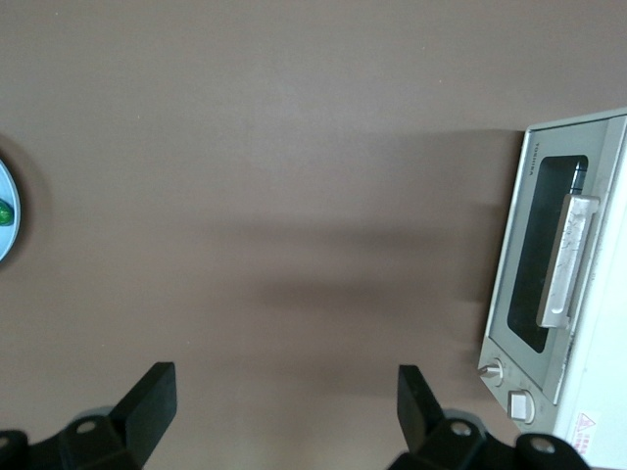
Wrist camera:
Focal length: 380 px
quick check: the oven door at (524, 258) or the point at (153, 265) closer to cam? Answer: oven door at (524, 258)
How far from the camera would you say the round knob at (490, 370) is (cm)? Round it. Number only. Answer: 50
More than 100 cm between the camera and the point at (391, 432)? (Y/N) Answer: N
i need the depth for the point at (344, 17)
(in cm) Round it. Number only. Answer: 50
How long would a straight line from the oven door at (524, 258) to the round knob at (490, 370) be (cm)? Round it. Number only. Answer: 16
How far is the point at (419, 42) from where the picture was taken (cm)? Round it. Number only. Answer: 51
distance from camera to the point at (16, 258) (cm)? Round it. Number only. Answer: 56
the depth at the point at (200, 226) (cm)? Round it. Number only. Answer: 55
